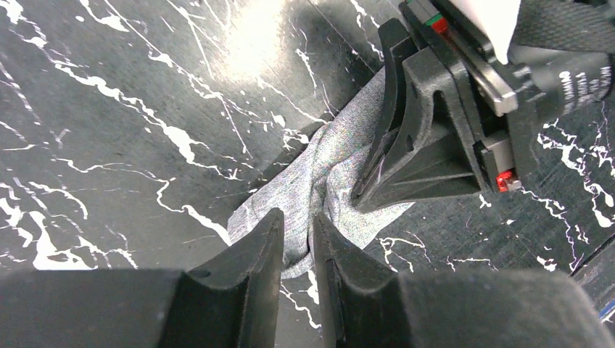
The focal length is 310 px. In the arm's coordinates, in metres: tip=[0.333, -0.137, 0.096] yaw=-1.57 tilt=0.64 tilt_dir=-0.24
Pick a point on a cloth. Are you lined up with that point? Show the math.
Cloth: pixel (310, 188)
Where the gripper would land, going straight down: (282, 179)
Offset right in the picture ≈ 0.018 m
Offset up in the picture ≈ -0.005 m
Picture right, in the arm's axes = (cos(yaw), sin(yaw)) = (cos(-1.57), sin(-1.57)) = (0.001, -1.000)
Picture up, in the arm's axes = (-sin(yaw), cos(yaw)) = (1.000, 0.001)
Move = offset right · picture right + offset up · picture up = 0.018 · (0.001, -1.000) + (-0.005) · (1.000, 0.001) = (-0.005, -0.018) m
New position = tip + move = (0.333, -0.137) + (-0.005, -0.018) = (0.328, -0.155) m
Distance to move = √((-0.005)² + (-0.018)²) = 0.019 m
Lined up (within 0.02 m)? 0.019 < 0.02, so yes
